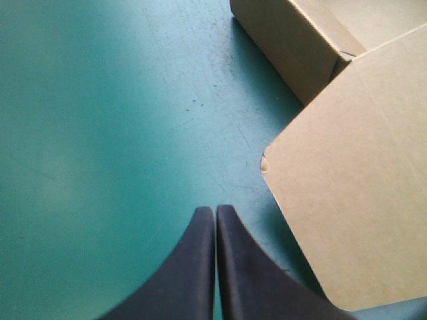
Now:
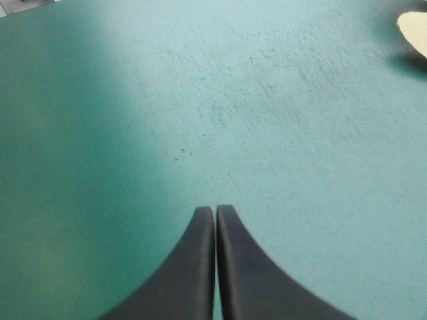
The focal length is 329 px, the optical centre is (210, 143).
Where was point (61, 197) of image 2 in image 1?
[79, 142]
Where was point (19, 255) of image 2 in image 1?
[45, 193]
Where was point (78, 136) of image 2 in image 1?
[90, 80]
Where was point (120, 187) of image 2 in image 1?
[134, 134]
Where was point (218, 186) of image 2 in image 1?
[227, 138]
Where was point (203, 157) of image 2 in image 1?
[213, 108]
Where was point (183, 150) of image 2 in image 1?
[194, 100]
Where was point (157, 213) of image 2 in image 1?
[170, 161]
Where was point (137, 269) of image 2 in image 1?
[153, 210]
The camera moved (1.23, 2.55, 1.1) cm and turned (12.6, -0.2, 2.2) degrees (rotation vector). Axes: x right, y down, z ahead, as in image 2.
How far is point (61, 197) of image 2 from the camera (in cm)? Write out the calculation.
Match in image 1: (79, 142)
Lens distortion: small
Corrected for the turn = (79, 142) rotated by (-12.6, 0.2, -2.2) degrees = (78, 221)
Shift in y = 221 - 197 = 24 px
Pixels from centre = 221 - 143 = 78 px
Depth = (focal length * move down - pixels from centre * move ahead) / shift = (329 * 2.55 - 78 * 1.1) / 24 = (838.95 - 85.8) / 24 = 753.15 / 24 = 31.4 cm
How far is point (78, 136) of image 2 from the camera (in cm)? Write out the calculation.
Match in image 1: (90, 80)
Lens distortion: small
Corrected for the turn = (90, 80) rotated by (-12.6, 0.2, -2.2) degrees = (92, 158)
Shift in y = 158 - 136 = 22 px
Pixels from centre = 158 - 143 = 15 px
Depth = (focal length * move down - pixels from centre * move ahead) / shift = (329 * 2.55 - 15 * 1.1) / 22 = (838.95 - 16.5) / 22 = 822.45 / 22 = 37.4 cm
